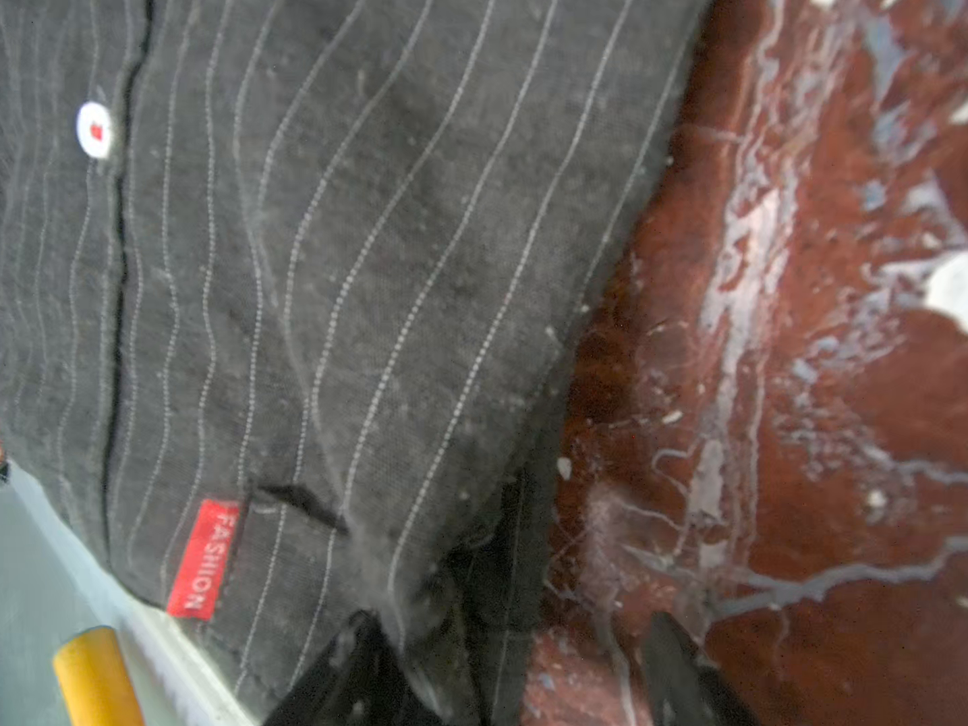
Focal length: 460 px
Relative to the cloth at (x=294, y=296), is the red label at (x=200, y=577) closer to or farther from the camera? farther
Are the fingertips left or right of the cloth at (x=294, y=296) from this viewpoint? right
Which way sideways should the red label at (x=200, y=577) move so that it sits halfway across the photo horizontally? right
